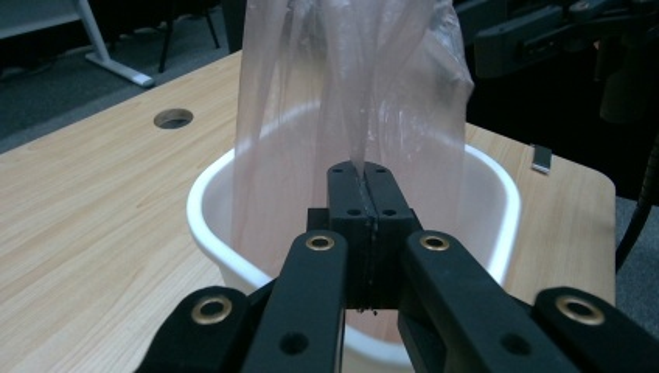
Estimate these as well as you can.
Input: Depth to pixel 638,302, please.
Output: Around 103.0 centimeters.
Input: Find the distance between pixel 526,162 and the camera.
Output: Around 43.5 centimeters.
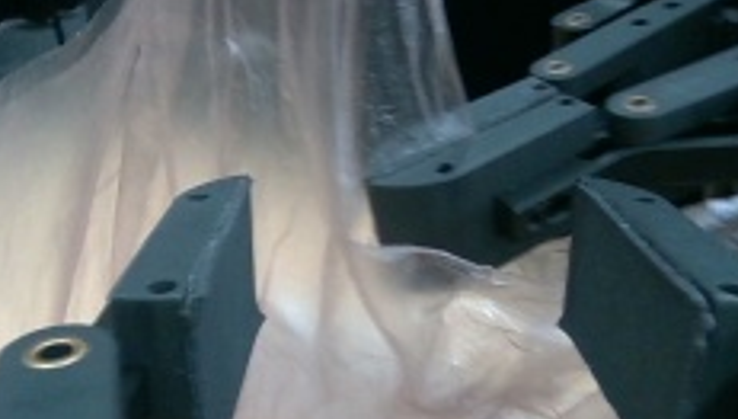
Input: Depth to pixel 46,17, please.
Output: Around 240.9 centimeters.
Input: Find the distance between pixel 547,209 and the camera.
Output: Around 13.8 centimeters.
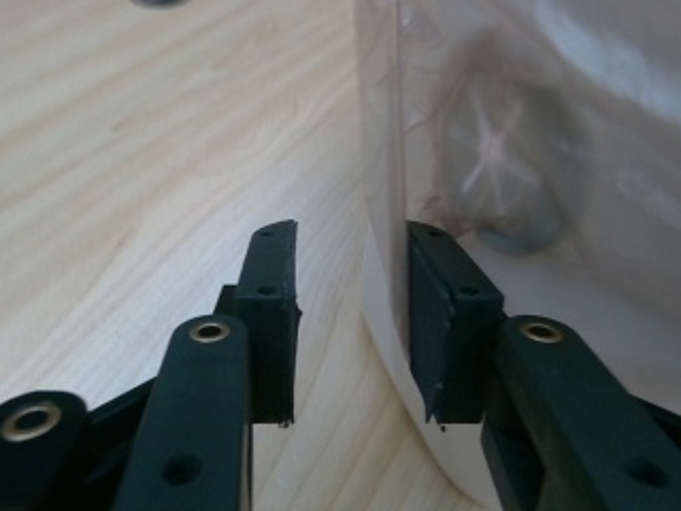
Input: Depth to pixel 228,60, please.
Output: Around 28.8 centimeters.
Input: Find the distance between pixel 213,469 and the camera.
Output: Around 5.0 centimeters.
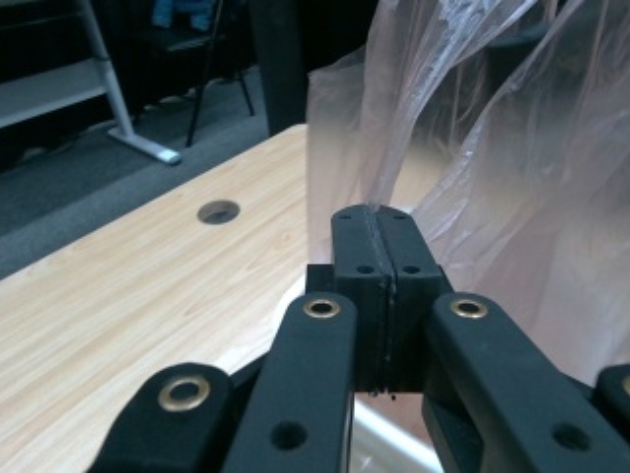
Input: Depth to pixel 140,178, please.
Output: Around 183.1 centimeters.
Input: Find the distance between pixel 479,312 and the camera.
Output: Around 7.5 centimeters.
